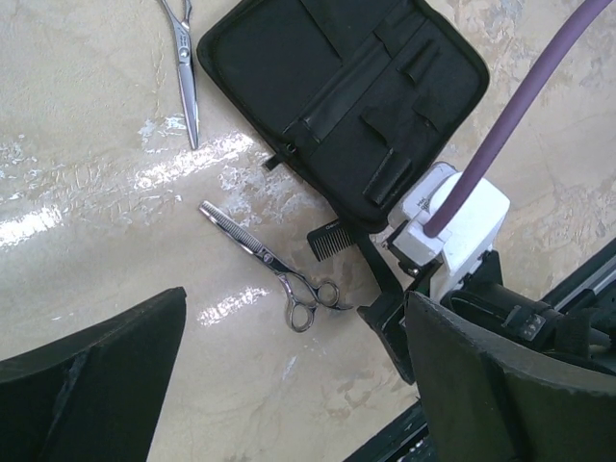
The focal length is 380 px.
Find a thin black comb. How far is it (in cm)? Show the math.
Pixel: (330, 240)
Endpoints: (311, 249), (346, 231)
Span in the image = √((346 − 311)² + (249 − 231)²) = 39 px
True span ≈ 3.8 cm
Distance = focal length × true span ÷ span in the image = 380 × 3.8 ÷ 39 = 37.0 cm
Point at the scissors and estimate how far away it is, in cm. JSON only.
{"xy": [302, 305], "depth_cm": 33.6}
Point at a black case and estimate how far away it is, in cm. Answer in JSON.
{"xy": [358, 89], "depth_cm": 33.7}
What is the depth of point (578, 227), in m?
0.499
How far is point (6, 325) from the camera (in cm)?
25.1
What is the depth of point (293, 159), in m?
0.316
